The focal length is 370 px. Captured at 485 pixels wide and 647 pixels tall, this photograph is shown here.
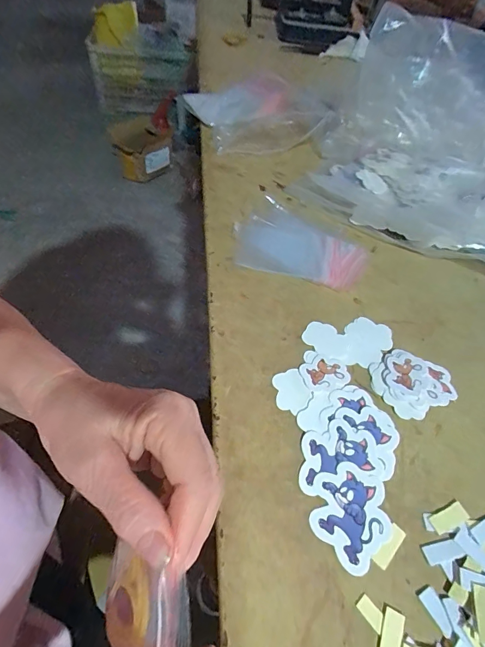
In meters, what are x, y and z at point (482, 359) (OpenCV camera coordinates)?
(0.225, 0.033, 0.351)

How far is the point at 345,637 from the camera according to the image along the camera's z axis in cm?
21.2

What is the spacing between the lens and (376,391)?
31.3 cm

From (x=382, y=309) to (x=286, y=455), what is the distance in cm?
18.5

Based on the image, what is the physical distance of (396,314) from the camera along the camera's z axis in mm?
372

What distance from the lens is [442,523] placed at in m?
0.25

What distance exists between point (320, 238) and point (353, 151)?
9.03 inches

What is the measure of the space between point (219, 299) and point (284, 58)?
29.79 inches

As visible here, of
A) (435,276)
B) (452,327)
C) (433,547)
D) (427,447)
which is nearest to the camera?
(433,547)

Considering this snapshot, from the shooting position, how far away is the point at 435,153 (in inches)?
20.61

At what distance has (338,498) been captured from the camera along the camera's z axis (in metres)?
0.26

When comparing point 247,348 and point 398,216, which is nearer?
point 247,348

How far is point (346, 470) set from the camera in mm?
266

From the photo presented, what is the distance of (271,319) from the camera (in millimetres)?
350

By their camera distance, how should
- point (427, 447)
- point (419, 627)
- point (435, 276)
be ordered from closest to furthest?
point (419, 627) < point (427, 447) < point (435, 276)

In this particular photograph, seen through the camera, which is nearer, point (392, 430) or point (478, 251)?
point (392, 430)

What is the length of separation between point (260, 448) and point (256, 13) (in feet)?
3.79

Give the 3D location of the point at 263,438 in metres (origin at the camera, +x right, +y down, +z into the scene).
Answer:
(0.016, 0.086, 0.280)

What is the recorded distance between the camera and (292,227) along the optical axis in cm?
42.6

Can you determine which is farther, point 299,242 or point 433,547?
point 299,242

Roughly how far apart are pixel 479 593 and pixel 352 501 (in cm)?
8.3

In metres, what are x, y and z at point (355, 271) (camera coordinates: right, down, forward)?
(0.119, -0.055, 0.394)

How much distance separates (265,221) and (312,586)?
0.34 metres
